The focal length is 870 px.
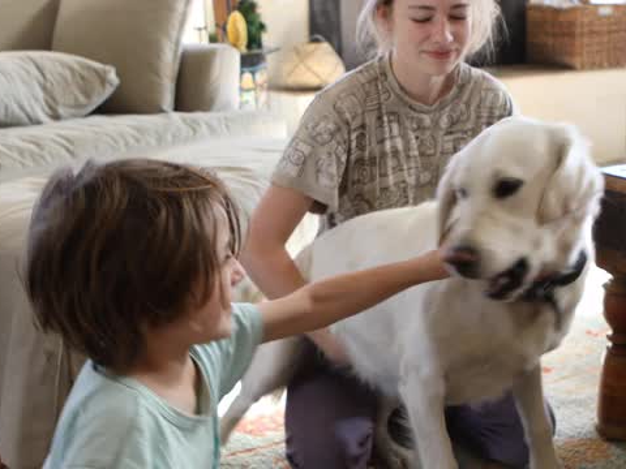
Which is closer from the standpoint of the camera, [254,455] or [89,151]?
[254,455]

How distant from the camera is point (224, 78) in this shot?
9.41 ft

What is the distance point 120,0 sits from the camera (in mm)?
2796

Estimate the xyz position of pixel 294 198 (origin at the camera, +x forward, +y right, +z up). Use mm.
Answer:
(1441, -31, 59)

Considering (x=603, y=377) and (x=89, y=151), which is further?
(x=89, y=151)

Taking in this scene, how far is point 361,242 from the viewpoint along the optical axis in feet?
4.60

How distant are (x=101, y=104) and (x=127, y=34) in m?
0.24

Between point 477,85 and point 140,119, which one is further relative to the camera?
point 140,119

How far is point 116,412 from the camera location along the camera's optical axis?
2.85 feet

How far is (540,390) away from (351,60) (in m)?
2.91

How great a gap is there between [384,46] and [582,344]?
1.08 meters

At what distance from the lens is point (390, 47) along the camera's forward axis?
1.54 metres

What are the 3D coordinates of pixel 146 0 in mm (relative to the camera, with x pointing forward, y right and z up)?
(2778, -527, 742)

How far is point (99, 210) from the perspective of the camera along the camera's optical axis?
85 cm

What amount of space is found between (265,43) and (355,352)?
2.80 m

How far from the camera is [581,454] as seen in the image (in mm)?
1675

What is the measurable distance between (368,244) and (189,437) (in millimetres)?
537

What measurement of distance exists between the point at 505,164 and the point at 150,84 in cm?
185

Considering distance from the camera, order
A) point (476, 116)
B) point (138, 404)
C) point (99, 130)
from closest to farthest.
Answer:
1. point (138, 404)
2. point (476, 116)
3. point (99, 130)

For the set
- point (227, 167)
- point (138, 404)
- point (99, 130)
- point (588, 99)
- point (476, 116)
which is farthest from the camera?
point (588, 99)

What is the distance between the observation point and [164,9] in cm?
278

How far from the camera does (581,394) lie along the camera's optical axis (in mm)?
1947

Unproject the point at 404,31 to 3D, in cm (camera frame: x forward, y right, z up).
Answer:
(144, 15, 34)
